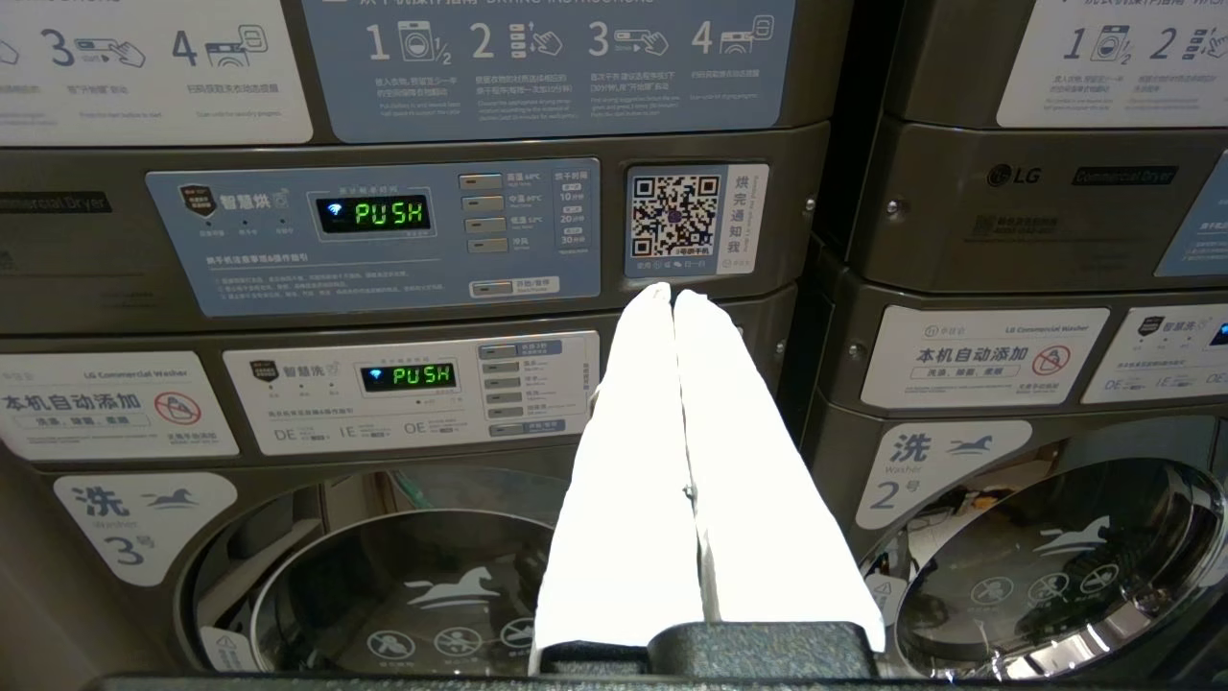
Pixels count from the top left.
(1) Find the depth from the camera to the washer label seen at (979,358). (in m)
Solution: Close to 0.55 m.
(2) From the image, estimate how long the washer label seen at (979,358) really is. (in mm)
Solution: It's 193 mm long.
